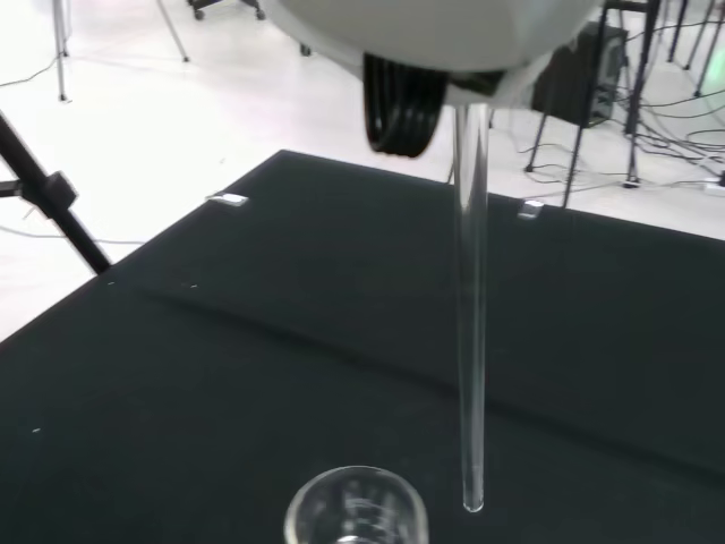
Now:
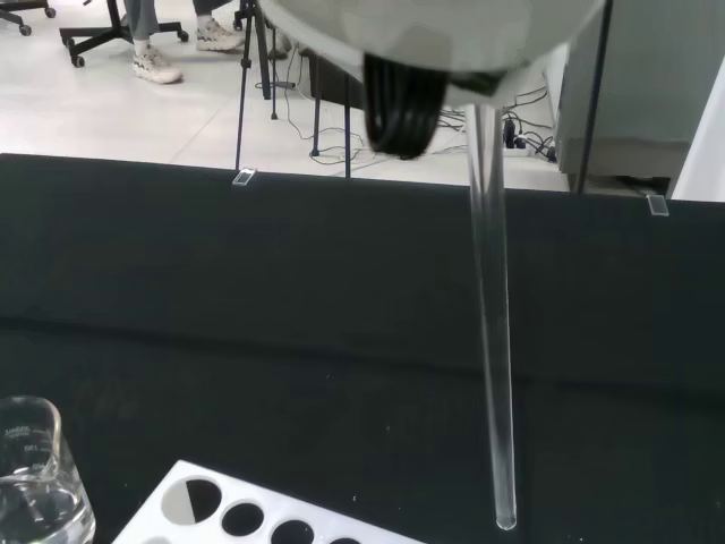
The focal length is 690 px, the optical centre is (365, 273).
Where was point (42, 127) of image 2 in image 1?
[268, 111]
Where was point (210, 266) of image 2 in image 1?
[505, 312]
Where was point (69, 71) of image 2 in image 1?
[297, 60]
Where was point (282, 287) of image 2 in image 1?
[592, 353]
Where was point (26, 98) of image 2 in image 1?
[256, 80]
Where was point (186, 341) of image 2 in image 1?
[489, 401]
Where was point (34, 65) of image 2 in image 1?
[265, 49]
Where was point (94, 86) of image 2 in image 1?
[318, 77]
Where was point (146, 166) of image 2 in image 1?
[425, 182]
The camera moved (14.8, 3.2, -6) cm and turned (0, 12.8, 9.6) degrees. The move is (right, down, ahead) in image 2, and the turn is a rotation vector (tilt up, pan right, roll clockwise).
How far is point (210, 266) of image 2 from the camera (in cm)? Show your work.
Match in image 1: (505, 312)
Lens distortion: small
Corrected for the turn = (505, 312) rotated by (0, -12.8, -9.6) degrees = (354, 301)
Parallax in x = 354 − 210 = 144 px
Pixels from centre = 354 − 365 = -11 px
Depth = (focal length × move right − pixels from centre × move ahead) / parallax = (690 × 14.8 − (-11) × (-6)) / 144 = (10212 − 66) / 144 = 10146 / 144 = 70.5 cm
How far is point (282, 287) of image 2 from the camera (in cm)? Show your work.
Match in image 1: (592, 353)
Lens distortion: small
Corrected for the turn = (592, 353) rotated by (0, -12.8, -9.6) degrees = (441, 325)
Parallax in x = 441 − 282 = 159 px
Pixels from centre = 441 − 365 = 76 px
Depth = (focal length × move right − pixels from centre × move ahead) / parallax = (690 × 14.8 − 76 × (-6)) / 159 = (10212 − (-456)) / 159 = 10668 / 159 = 67.1 cm
